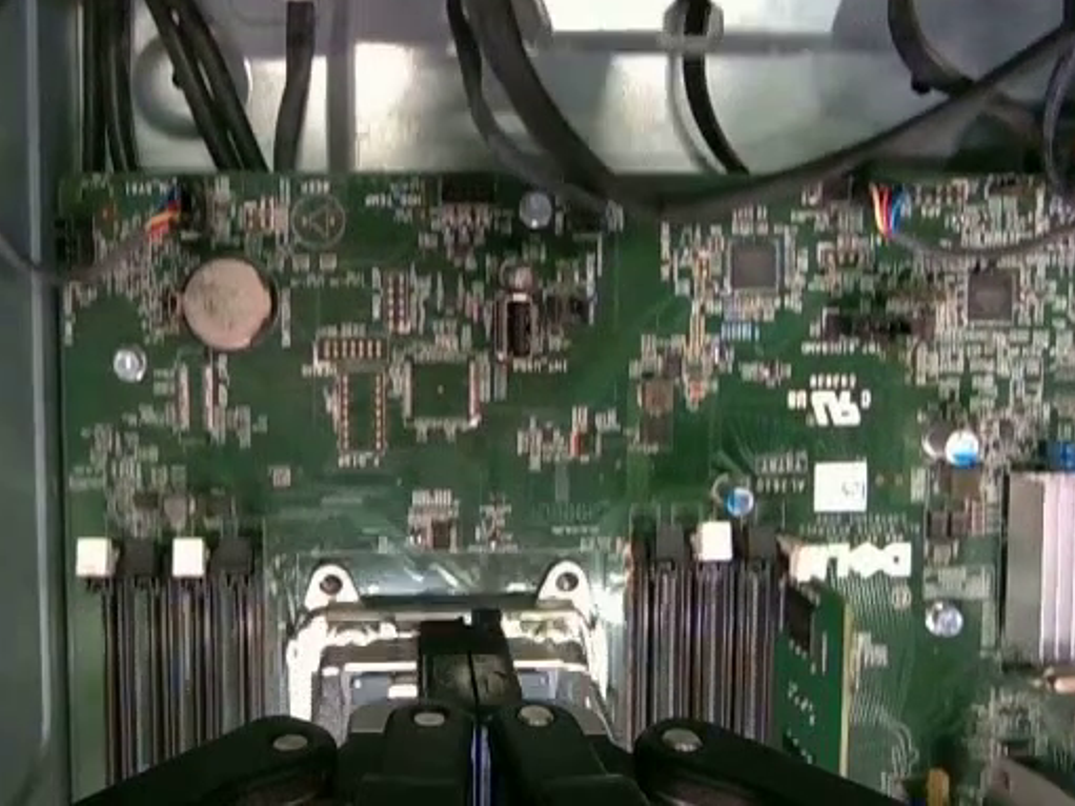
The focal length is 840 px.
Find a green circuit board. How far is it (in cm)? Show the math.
Location: (447, 384)
Endpoints: (65, 464), (1004, 498)
Size in the image = sqrt((1004 - 65)^2 + (498 - 464)^2) = 940 px
Real size ≈ 22.6 cm
Distance = focal length * real size / size in the image = 840 * 22.6 / 940 = 20.2 cm
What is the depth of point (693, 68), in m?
0.197
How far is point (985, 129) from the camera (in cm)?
20.8
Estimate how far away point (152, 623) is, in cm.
19.4
